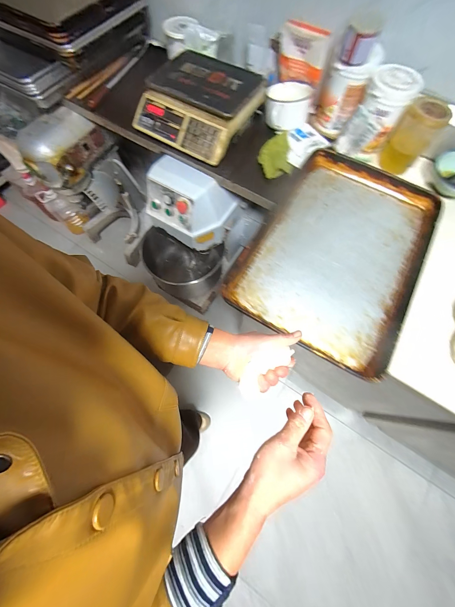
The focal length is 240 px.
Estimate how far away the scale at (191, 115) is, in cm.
78.5
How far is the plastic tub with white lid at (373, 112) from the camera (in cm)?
70.0
